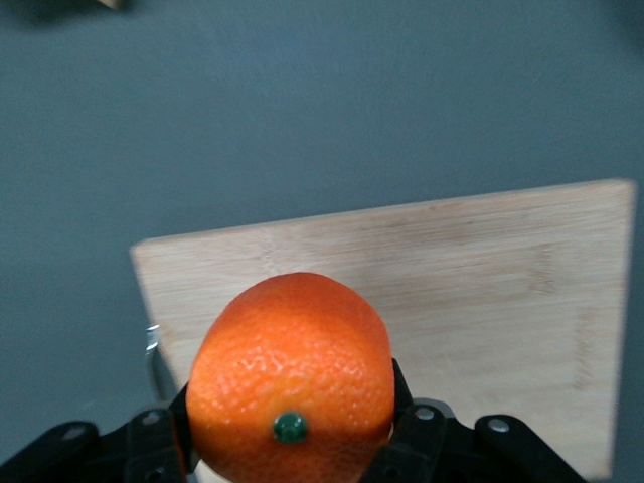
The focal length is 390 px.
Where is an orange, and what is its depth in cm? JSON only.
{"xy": [289, 397], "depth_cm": 10.1}
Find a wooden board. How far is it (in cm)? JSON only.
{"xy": [495, 289], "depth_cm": 26.6}
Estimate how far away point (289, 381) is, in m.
0.101
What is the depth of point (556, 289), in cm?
26.5
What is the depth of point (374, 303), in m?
0.271
